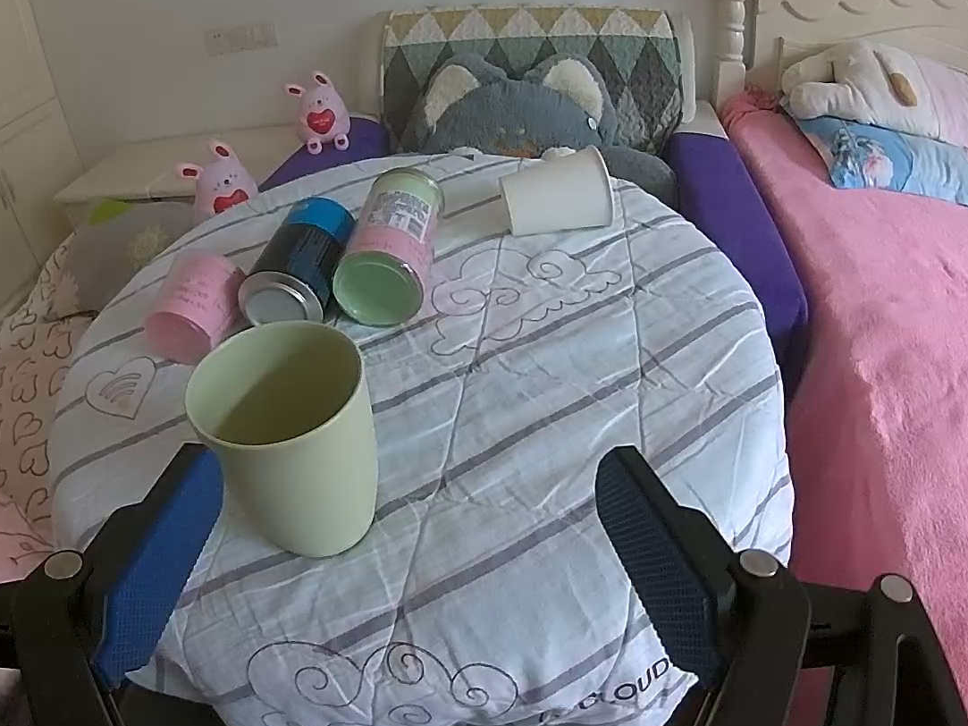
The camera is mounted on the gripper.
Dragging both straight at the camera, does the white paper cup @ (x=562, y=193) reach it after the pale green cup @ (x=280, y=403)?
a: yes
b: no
a: yes
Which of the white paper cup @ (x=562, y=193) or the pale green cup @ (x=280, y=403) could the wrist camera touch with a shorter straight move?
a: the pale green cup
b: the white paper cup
a: the pale green cup
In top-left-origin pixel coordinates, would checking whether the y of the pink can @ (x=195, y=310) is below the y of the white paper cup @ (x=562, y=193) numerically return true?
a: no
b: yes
a: no
